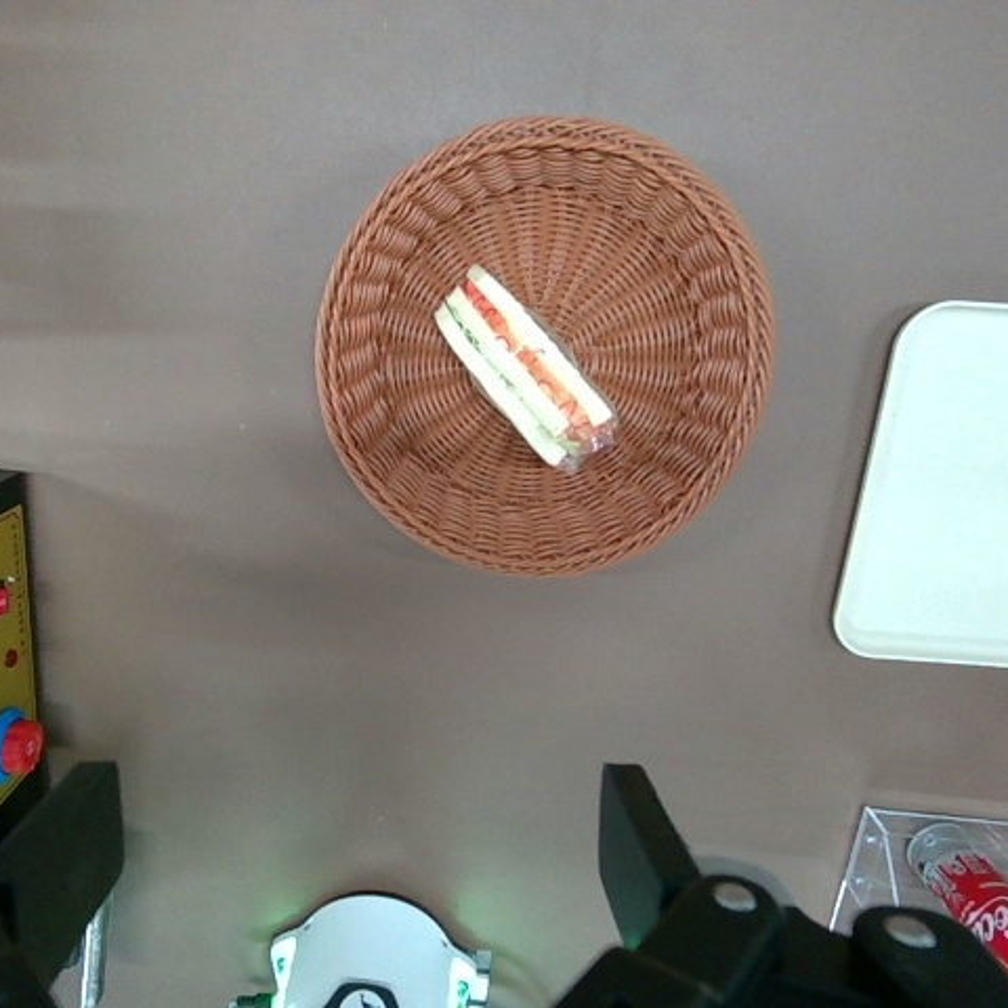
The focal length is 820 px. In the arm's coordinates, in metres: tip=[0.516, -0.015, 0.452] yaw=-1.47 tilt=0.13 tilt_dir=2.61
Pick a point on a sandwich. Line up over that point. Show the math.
Sandwich: pixel (521, 368)
Spot straight below the gripper: (454, 423)
Error right in the picture: about 0.044 m
Error up in the picture: about 0.047 m
Picture right, in the arm's axes = (cos(yaw), sin(yaw)) = (cos(-1.47), sin(-1.47)) = (0.101, -0.995)
Picture up, in the arm's axes = (-sin(yaw), cos(yaw)) = (0.995, 0.101)
Move = error right * picture right + error up * picture up = 0.044 * (0.101, -0.995) + 0.047 * (0.995, 0.101) = (0.051, -0.039) m
New position = tip + move = (0.516, -0.015) + (0.051, -0.039) = (0.567, -0.054) m
Length of the move = sqrt(0.051^2 + (-0.039)^2) = 0.064 m
Lined up before moving (within 0.02 m)? 0.064 >= 0.02, so no
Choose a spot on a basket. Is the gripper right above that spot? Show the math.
Basket: pixel (381, 418)
Spot straight below the gripper: (454, 423)
Error right in the picture: about -0.051 m
Error up in the picture: about 0.005 m
Picture right, in the arm's axes = (cos(yaw), sin(yaw)) = (cos(-1.47), sin(-1.47)) = (0.101, -0.995)
Picture up, in the arm's axes = (-sin(yaw), cos(yaw)) = (0.995, 0.101)
Move = error right * picture right + error up * picture up = -0.051 * (0.101, -0.995) + 0.005 * (0.995, 0.101) = (0.000, 0.051) m
New position = tip + move = (0.516, -0.015) + (0.000, 0.051) = (0.516, 0.036) m
Length of the move = sqrt(0.000^2 + 0.051^2) = 0.051 m
Lined up (within 0.02 m)? 0.051 >= 0.02, so no
